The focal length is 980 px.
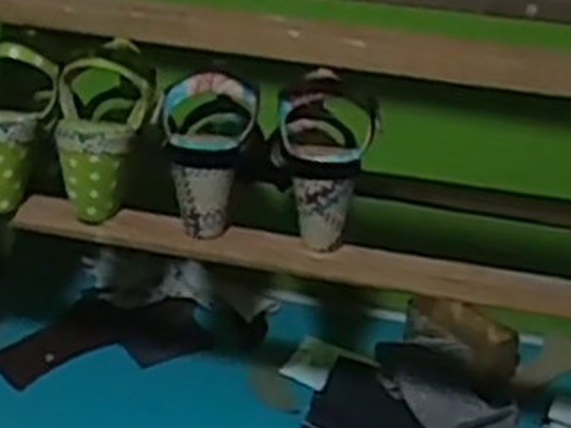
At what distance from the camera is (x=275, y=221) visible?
103.4 centimetres

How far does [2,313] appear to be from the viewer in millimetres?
1227

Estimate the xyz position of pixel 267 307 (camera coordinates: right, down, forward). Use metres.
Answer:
(-0.022, 0.114, 1.207)

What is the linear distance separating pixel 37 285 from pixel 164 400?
269mm

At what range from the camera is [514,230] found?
993 millimetres

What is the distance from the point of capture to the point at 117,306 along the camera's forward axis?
1194 mm

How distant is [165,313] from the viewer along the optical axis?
1.20m

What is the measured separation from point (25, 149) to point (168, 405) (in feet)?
1.18

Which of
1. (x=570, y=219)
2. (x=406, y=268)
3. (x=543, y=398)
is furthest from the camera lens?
(x=543, y=398)

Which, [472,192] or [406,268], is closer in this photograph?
[406,268]

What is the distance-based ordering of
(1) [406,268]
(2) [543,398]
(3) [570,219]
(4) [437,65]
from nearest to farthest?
1. (4) [437,65]
2. (1) [406,268]
3. (3) [570,219]
4. (2) [543,398]

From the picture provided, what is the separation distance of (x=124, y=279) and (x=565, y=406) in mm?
530

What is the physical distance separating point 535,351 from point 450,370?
0.19 meters

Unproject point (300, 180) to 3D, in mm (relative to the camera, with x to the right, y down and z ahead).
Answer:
(12, -28, 808)

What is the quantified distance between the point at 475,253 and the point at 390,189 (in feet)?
0.40

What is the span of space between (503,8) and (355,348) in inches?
18.28

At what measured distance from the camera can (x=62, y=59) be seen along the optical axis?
82.6 centimetres

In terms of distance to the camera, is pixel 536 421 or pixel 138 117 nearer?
pixel 138 117

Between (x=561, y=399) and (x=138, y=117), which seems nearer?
(x=138, y=117)

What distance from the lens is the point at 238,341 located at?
1.17 m

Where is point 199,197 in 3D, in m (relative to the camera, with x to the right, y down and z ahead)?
(-0.072, -0.014, 0.823)

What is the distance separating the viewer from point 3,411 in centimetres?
104.1

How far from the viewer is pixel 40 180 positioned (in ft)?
3.12
